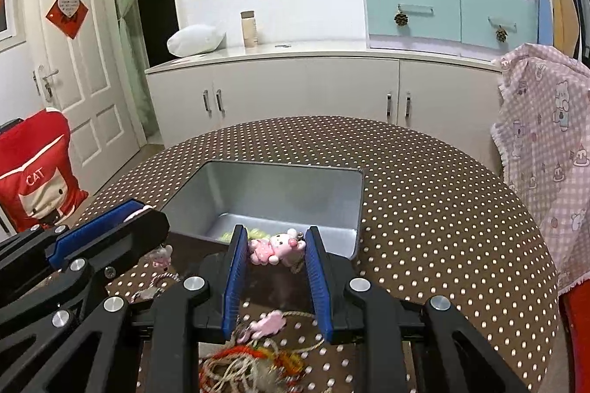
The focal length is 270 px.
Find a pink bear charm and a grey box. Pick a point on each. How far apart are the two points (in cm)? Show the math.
Pink bear charm: at (278, 249), depth ≈ 11.7 cm
Grey box: at (276, 188), depth ≈ 23.7 cm
Difference across the image ≈ 1.8 cm
Depth difference = 23.7 − 11.7 = 12.0 cm
Distance = √(difference across the image² + depth difference²) = √(1.8² + 12.0²) = 12.1 cm
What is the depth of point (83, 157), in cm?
156.9
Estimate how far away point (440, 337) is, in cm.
5.0
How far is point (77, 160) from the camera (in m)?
1.508
